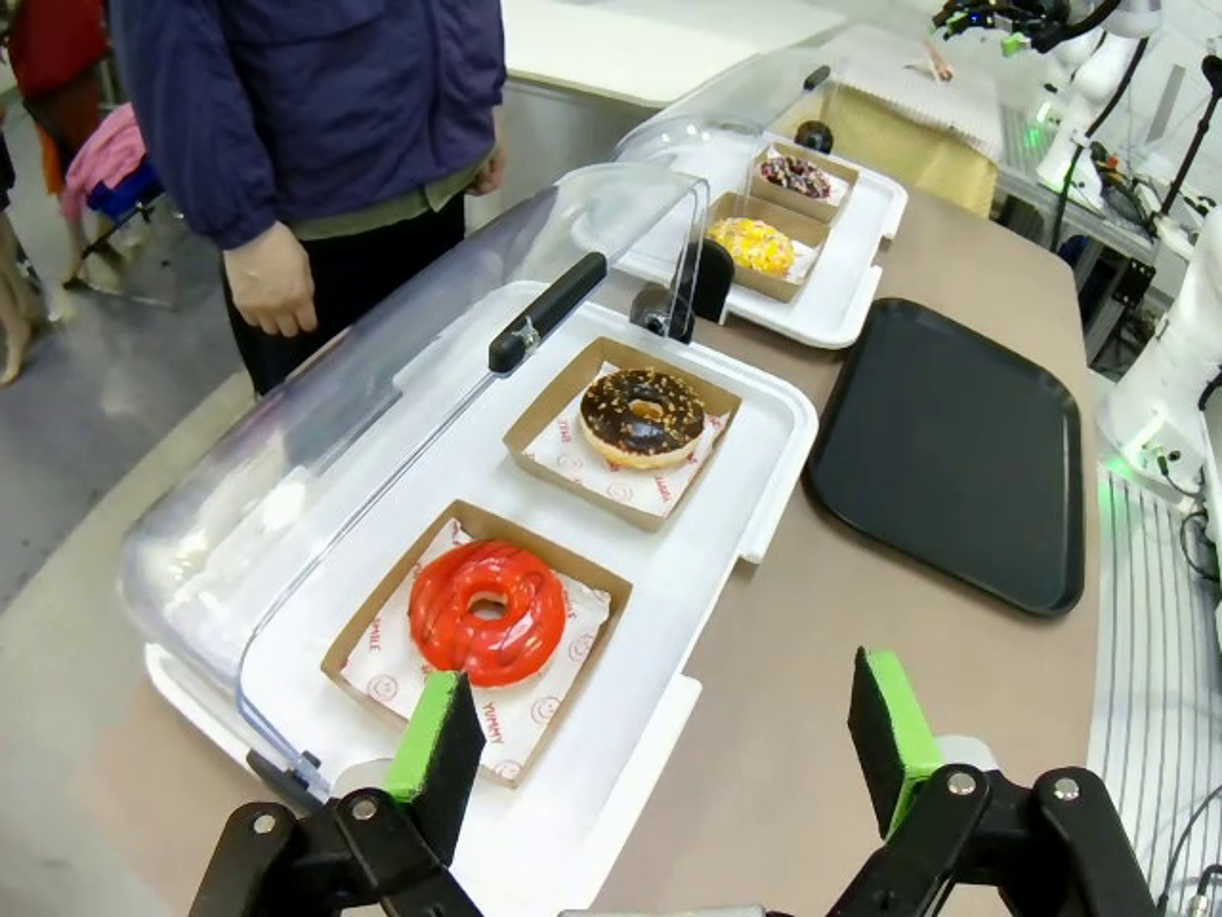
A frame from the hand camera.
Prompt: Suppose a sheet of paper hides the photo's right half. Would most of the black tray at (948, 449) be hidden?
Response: Yes.

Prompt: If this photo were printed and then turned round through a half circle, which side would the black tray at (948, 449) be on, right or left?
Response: Left.

